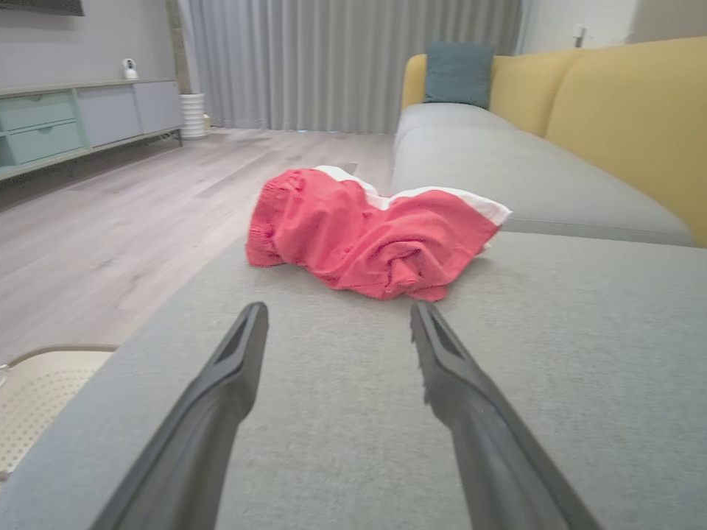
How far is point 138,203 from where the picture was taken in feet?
5.617

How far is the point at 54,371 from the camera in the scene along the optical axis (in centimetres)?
58.9

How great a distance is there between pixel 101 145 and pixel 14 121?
1.747 ft

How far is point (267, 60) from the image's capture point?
362.1 centimetres

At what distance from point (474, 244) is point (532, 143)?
1018mm

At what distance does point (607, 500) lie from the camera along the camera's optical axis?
7.54 inches

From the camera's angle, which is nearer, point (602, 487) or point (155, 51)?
point (602, 487)

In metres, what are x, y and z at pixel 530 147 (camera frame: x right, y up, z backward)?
(0.549, 0.365, -1.147)

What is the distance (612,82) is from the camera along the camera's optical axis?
1.095m

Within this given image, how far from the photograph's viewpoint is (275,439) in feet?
0.722

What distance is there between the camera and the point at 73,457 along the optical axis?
214 millimetres

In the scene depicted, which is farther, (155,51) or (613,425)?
(155,51)

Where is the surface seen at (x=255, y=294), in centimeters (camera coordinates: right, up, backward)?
(-9.9, -3.0, -35.5)

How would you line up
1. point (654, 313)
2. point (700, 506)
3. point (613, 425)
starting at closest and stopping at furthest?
1. point (700, 506)
2. point (613, 425)
3. point (654, 313)

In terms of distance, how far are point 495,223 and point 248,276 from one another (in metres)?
0.270

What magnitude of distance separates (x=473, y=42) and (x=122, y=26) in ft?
9.593

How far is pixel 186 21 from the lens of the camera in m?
3.414

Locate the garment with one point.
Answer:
[375, 231]
